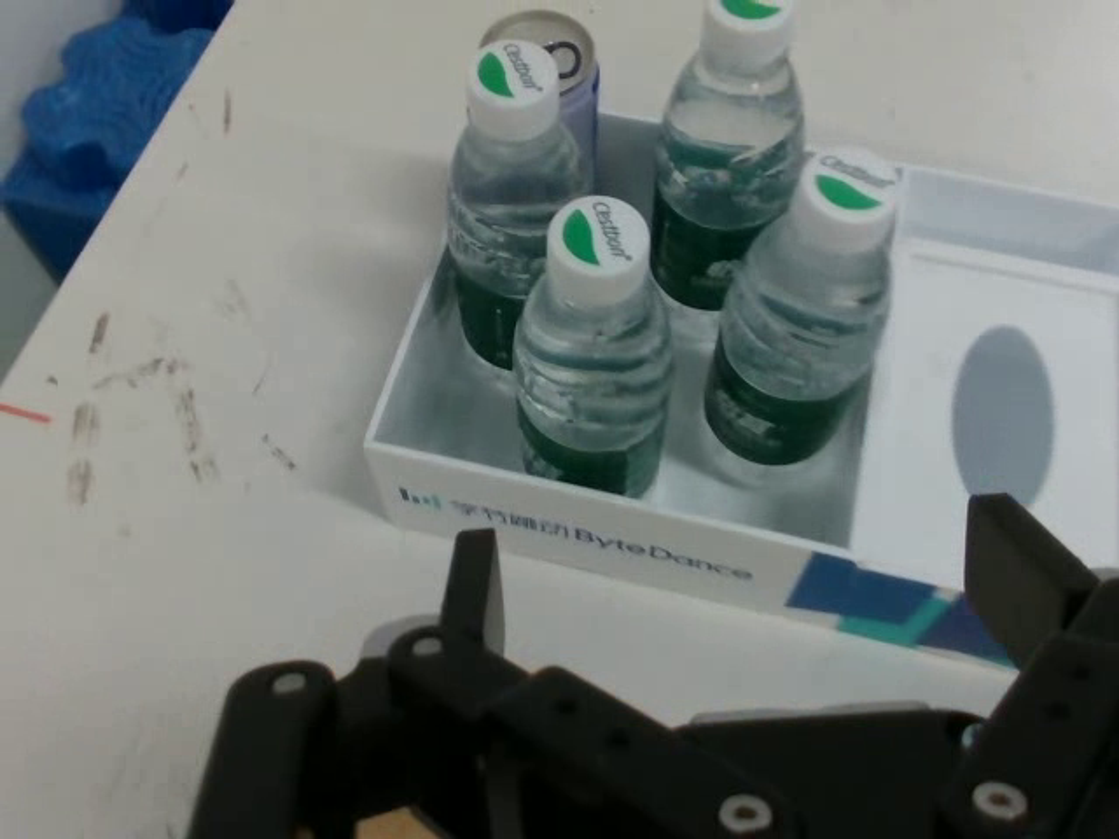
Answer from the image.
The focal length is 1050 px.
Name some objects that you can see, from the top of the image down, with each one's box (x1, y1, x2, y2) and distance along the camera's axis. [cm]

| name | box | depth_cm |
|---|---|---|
| clear plastic water bottle | [652, 0, 804, 337] | 40.6 |
| metal beverage can | [481, 10, 600, 171] | 43.8 |
| blue plastic object | [23, 16, 212, 189] | 65.7 |
| clear plastic water bottle | [448, 40, 593, 369] | 37.4 |
| white box | [365, 117, 1119, 661] | 43.7 |
| clear plastic water bottle | [705, 149, 899, 467] | 36.3 |
| blue plastic object | [0, 150, 115, 283] | 69.5 |
| clear plastic water bottle | [514, 196, 671, 496] | 35.4 |

